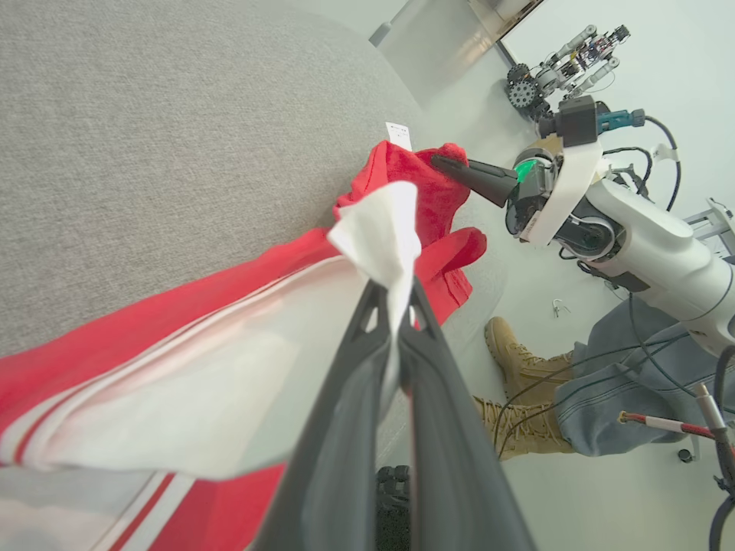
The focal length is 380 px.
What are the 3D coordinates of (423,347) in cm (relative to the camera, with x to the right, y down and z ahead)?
(1.2, 1.5, 7.8)

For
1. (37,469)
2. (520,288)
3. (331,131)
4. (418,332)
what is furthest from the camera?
(520,288)

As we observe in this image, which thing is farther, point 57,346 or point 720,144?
point 720,144

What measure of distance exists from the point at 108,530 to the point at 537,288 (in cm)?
178.5

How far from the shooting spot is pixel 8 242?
0.557ft

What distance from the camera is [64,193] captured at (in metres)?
0.193

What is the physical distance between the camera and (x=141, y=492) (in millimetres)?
163

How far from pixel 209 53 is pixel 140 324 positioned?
0.813 feet

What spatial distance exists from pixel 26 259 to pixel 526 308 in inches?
62.27

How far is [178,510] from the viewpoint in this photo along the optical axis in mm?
170

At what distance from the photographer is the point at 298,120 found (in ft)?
1.156

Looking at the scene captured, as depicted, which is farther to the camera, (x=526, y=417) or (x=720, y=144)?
(x=720, y=144)

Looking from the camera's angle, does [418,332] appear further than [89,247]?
No

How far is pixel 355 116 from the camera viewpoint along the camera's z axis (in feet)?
1.422

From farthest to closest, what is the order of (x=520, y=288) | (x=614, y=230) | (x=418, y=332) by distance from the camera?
1. (x=520, y=288)
2. (x=614, y=230)
3. (x=418, y=332)

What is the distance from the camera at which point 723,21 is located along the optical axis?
8.380 ft

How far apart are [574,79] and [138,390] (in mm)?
3908

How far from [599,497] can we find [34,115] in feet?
5.939

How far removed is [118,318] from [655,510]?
88.54 inches

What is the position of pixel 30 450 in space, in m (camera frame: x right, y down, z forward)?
(-0.130, 0.068, 0.143)

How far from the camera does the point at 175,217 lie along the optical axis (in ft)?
0.752

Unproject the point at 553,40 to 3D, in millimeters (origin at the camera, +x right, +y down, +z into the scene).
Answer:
(1701, -2151, 3216)

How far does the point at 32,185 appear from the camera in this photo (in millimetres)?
184
